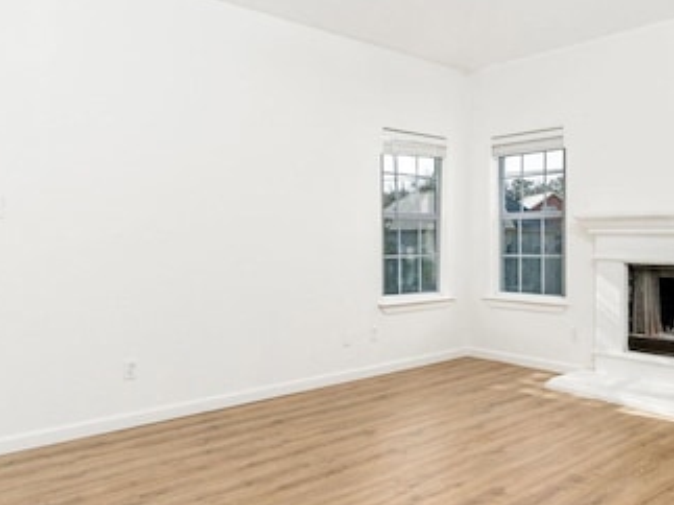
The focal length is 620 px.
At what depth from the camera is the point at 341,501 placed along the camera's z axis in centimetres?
271

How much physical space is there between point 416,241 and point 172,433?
2681 mm

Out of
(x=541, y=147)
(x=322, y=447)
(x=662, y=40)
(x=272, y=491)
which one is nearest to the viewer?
(x=272, y=491)

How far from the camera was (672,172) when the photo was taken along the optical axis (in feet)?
14.0

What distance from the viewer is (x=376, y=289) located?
5.19 m

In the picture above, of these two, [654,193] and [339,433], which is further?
[654,193]

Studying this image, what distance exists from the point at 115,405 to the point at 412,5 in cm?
320

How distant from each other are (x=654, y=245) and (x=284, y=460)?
2997 mm

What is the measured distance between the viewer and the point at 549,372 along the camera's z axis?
5.02m

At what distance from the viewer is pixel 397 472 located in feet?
9.85

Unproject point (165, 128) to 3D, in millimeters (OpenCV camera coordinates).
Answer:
(-1048, -784, 4131)

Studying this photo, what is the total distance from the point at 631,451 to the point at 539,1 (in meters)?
2.93

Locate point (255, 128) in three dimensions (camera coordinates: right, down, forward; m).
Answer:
(-0.54, -0.88, 4.52)

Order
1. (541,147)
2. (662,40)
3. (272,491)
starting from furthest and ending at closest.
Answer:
(541,147) > (662,40) > (272,491)

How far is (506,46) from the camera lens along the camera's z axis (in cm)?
504

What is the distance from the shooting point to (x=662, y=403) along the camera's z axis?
3813 mm

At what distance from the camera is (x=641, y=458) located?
3028 millimetres

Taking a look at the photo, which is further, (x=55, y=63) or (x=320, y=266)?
(x=320, y=266)

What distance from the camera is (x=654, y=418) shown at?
145 inches

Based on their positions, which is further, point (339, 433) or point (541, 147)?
point (541, 147)

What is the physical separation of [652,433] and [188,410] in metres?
2.89

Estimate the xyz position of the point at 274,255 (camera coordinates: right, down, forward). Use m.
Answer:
(-0.42, 0.02, 4.61)

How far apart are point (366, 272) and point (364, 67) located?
1675 millimetres
